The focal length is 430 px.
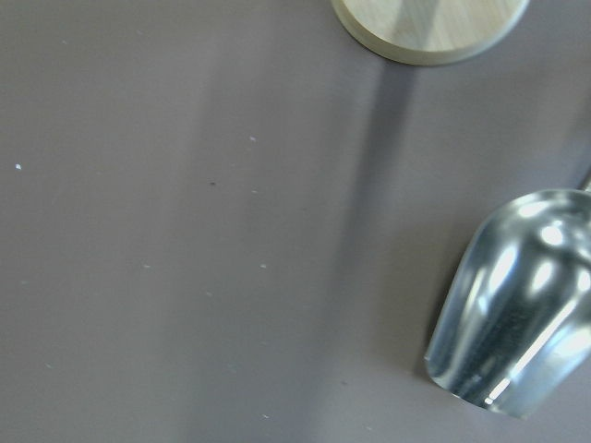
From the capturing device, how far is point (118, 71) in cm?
32.2

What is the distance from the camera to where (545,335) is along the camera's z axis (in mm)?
263

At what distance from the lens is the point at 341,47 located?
1.027 ft

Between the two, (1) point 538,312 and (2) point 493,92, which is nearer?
(1) point 538,312

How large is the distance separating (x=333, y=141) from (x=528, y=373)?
195mm

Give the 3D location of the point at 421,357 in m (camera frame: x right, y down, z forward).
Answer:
(0.084, 0.092, 0.286)

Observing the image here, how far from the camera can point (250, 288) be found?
298 mm

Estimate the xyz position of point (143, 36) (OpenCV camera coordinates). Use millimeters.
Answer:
(-116, -139, 323)

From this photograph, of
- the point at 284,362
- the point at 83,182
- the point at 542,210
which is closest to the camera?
the point at 542,210

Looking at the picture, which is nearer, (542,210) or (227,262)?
(542,210)

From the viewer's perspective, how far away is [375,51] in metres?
0.309

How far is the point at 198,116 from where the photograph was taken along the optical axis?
0.314 meters

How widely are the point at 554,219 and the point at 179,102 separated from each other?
0.265m

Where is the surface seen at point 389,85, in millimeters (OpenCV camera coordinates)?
(67, -97, 308)

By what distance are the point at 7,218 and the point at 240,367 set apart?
204mm

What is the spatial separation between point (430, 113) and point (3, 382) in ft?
1.178

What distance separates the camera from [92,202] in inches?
12.27

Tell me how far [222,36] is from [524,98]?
0.733ft

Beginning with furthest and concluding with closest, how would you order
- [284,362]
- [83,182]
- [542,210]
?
[83,182]
[284,362]
[542,210]

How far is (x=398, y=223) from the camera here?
0.972 feet

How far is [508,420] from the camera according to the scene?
0.279 m

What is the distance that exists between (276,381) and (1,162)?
26.0 centimetres
